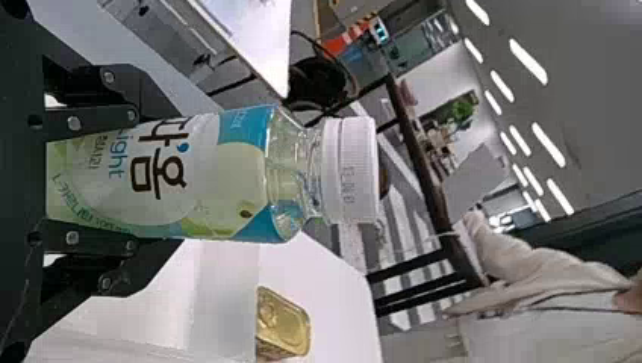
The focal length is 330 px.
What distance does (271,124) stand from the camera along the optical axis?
4.48 inches

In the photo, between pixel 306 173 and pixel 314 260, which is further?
pixel 314 260

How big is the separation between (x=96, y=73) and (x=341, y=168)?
0.093 metres

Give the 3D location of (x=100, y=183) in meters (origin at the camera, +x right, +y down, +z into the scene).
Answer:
(-0.082, 0.001, 0.121)

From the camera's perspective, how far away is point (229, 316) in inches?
11.95

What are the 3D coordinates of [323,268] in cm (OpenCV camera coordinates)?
(0.3, 15.8, 58.5)

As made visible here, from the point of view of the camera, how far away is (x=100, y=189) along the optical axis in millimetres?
122

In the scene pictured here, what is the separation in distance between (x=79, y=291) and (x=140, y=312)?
20.4cm

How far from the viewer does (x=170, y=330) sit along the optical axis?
0.306 metres

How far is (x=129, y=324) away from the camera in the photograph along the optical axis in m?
0.279

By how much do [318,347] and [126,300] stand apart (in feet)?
0.943

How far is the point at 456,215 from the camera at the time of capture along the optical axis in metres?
0.958

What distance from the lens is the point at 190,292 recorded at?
13.34 inches

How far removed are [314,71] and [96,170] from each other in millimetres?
1539

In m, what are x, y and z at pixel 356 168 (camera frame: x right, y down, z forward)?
(0.012, -0.004, 0.111)

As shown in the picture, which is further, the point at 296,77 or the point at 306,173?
the point at 296,77

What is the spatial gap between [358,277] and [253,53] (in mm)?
750

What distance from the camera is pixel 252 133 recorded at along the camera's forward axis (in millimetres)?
112

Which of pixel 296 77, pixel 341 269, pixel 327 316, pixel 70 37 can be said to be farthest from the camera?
pixel 296 77

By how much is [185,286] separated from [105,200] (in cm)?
24.5

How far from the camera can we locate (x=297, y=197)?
0.115m

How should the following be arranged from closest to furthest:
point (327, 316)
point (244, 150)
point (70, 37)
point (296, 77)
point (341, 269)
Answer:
point (244, 150), point (70, 37), point (327, 316), point (341, 269), point (296, 77)

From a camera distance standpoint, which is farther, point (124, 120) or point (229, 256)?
point (229, 256)
